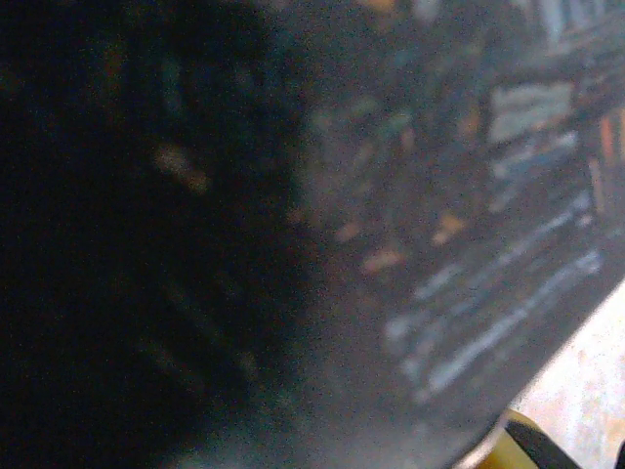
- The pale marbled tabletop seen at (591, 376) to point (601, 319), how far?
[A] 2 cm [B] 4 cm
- [B] 4 cm
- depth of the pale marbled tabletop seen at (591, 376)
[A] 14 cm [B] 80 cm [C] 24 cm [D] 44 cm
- [C] 24 cm
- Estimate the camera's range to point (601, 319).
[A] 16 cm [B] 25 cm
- [B] 25 cm
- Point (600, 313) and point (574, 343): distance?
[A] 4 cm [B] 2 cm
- [A] 4 cm
